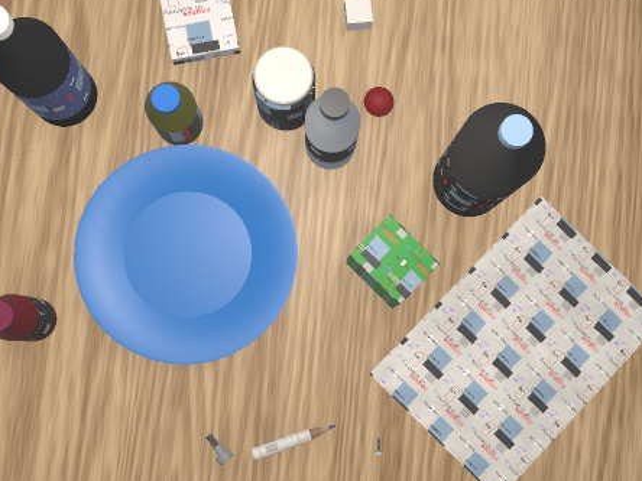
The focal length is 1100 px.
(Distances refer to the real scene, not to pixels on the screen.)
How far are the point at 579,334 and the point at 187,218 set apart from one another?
48.4cm

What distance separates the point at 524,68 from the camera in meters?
1.33

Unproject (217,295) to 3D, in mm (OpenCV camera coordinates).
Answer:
(-120, 64, 1296)

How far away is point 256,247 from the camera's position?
4.265 ft

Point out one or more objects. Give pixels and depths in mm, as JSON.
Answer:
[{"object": "marker", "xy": [288, 442], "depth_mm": 1270}, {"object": "box", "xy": [392, 262], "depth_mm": 1184}, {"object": "bottle", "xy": [174, 113], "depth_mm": 1206}, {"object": "block", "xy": [357, 13], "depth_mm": 1304}]

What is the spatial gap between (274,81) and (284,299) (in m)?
0.26

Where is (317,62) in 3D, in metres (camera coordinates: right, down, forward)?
(-0.004, -0.214, 1.328)

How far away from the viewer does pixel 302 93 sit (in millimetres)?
1181

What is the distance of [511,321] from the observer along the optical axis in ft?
4.27

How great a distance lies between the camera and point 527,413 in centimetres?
129.0

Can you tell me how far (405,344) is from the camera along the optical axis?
129.6 centimetres

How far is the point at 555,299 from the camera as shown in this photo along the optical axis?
1303 millimetres

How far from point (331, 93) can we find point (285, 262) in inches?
10.57

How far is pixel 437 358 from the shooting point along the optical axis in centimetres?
129.5

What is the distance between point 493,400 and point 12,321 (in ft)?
1.79
